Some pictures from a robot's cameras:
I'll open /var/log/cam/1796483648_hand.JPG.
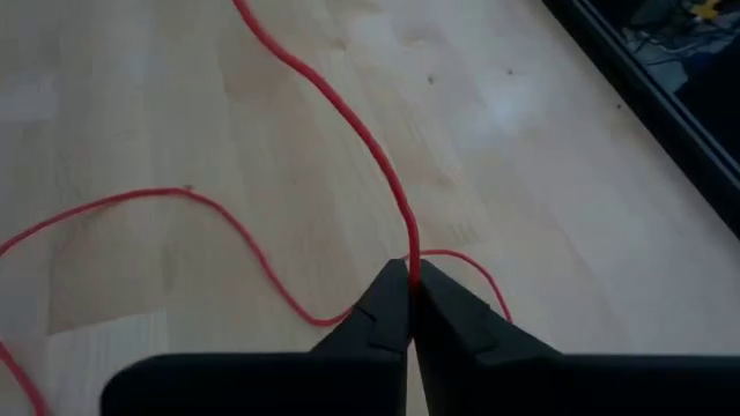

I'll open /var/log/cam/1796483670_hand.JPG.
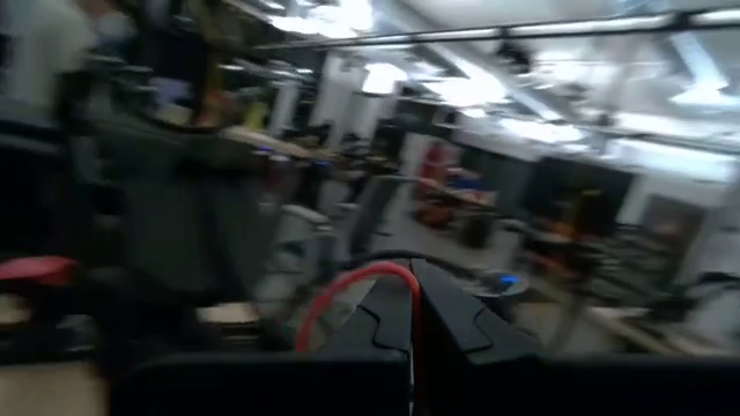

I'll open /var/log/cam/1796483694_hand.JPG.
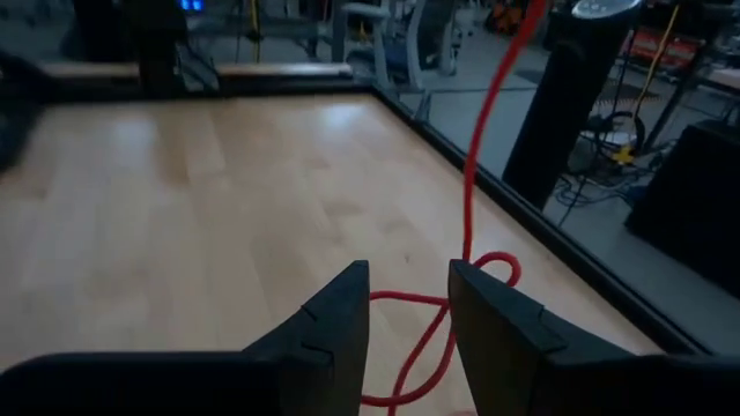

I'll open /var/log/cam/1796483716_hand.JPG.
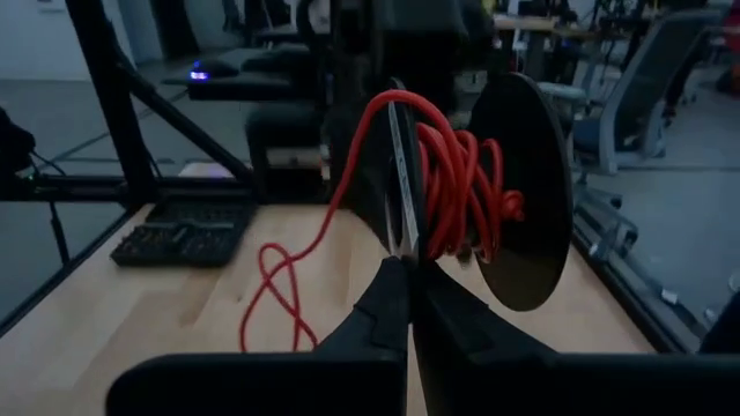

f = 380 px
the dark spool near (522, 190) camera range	0.104 m
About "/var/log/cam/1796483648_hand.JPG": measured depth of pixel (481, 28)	0.314 m
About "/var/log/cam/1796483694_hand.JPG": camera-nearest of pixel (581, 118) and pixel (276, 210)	pixel (276, 210)
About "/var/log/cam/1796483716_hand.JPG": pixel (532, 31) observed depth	2.431 m
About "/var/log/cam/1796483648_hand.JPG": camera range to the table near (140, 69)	0.223 m
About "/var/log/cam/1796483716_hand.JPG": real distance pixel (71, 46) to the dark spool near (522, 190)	5.839 m
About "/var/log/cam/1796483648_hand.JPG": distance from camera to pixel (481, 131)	0.253 m
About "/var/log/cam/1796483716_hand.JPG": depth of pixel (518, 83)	0.105 m
